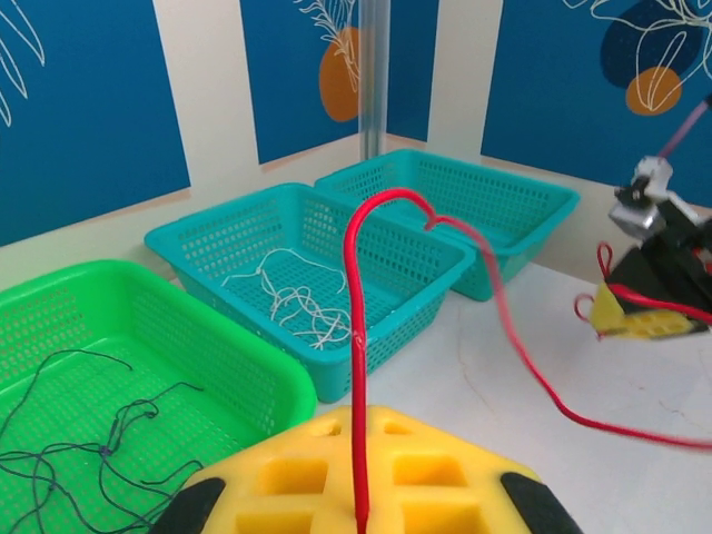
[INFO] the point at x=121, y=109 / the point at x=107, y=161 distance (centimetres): 6.6
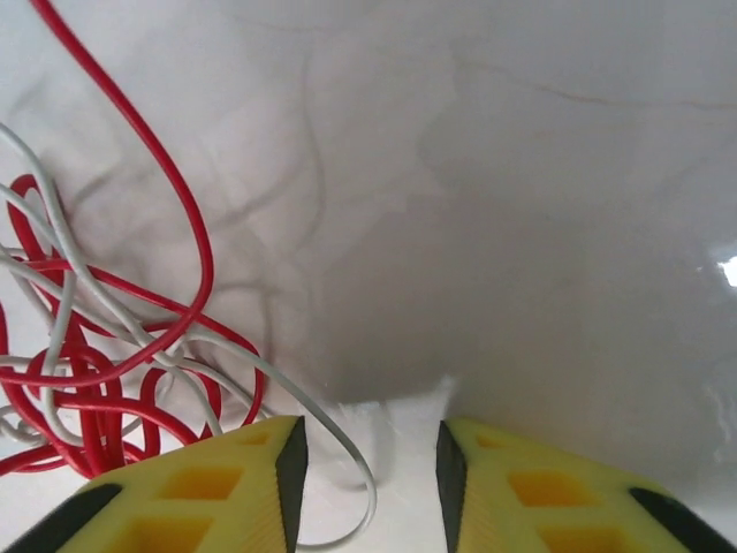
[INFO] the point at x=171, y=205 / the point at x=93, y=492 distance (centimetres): 5.6
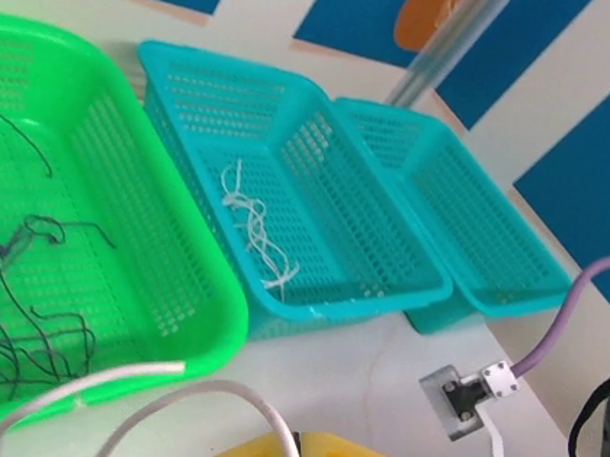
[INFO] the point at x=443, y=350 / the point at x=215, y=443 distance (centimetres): 34.7
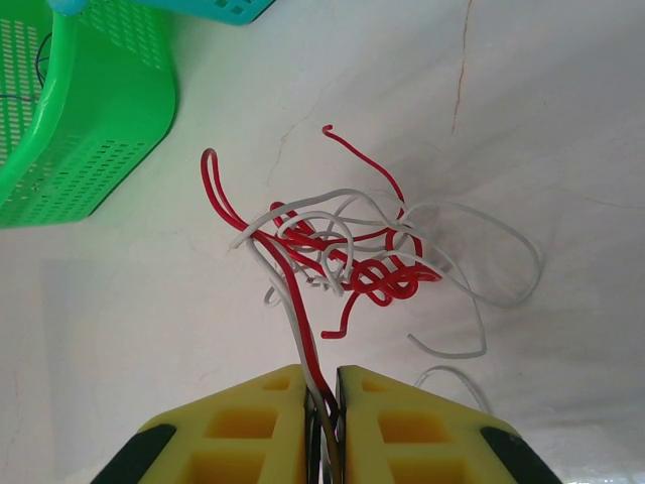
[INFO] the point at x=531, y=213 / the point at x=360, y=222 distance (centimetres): 7.6
